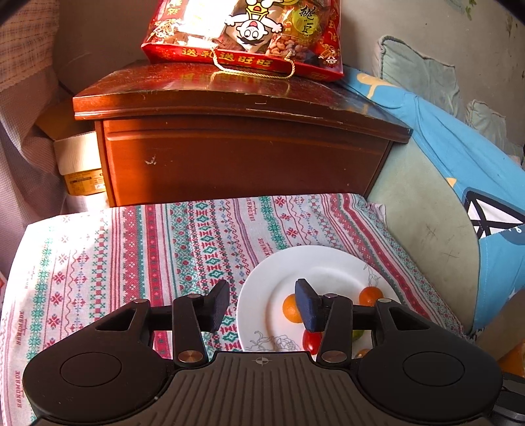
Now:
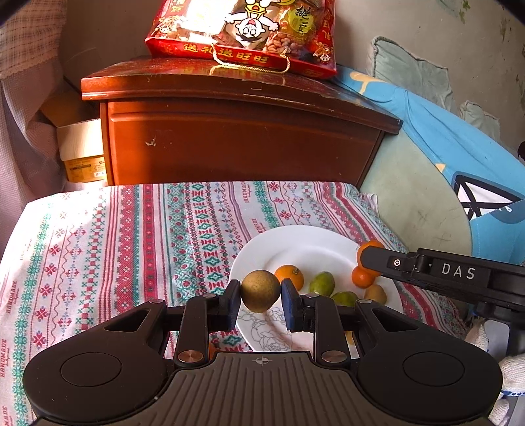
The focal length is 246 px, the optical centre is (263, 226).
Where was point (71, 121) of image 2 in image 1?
[68, 133]
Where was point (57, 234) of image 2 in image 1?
[60, 260]
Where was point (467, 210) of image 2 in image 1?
[476, 228]
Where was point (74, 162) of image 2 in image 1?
[74, 175]
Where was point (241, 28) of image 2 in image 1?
[243, 30]
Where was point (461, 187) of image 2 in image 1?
[472, 204]
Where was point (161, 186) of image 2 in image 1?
[164, 206]
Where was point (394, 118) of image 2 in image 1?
[404, 127]
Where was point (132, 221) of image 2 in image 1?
[135, 245]
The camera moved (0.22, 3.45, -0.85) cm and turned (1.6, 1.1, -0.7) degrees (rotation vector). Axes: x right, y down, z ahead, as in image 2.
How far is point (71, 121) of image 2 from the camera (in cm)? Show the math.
In image 1: (68, 133)
Lens distortion: too large to triangulate
Estimated depth: about 35.8 cm
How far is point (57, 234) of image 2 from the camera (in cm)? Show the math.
In image 1: (60, 260)
Lens distortion: too large to triangulate
Estimated depth: about 22.1 cm
